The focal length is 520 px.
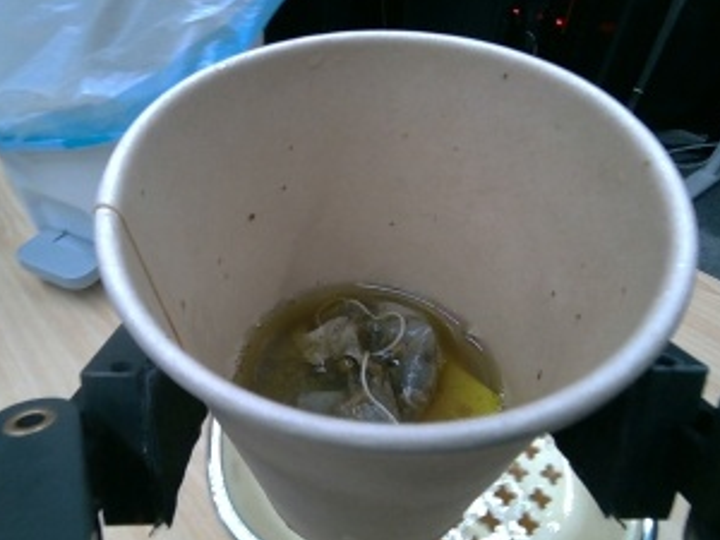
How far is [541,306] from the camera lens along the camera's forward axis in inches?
3.81

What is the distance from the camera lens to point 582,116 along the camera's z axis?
0.08m

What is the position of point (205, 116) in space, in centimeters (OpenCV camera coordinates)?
(-2.5, -2.4, 8.1)

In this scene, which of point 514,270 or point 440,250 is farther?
point 440,250

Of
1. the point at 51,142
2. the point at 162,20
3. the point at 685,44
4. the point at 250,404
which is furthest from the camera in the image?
the point at 685,44

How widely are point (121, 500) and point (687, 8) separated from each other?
7.487 ft

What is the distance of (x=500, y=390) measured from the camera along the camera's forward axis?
12.2cm

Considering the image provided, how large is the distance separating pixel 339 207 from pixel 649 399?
2.88 inches

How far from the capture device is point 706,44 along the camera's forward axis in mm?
1847

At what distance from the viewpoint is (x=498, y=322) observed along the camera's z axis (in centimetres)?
11.9

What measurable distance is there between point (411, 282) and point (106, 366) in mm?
90

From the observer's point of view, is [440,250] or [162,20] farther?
[162,20]

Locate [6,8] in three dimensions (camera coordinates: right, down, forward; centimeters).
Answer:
(-16.9, -12.5, 23.5)

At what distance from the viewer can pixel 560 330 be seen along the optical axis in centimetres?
9.1

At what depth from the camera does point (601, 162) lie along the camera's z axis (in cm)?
7.9

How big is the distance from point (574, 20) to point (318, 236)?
7.325 ft

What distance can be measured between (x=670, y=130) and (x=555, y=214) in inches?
91.49

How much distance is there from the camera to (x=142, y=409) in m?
0.07

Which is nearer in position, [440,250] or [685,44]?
[440,250]

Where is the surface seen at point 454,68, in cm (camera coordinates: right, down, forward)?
(1.6, -3.4, 9.0)

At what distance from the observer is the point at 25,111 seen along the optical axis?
10.75 inches

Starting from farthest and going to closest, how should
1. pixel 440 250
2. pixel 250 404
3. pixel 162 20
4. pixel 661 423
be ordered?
pixel 162 20 > pixel 440 250 > pixel 661 423 > pixel 250 404

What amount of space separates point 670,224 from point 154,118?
0.07m
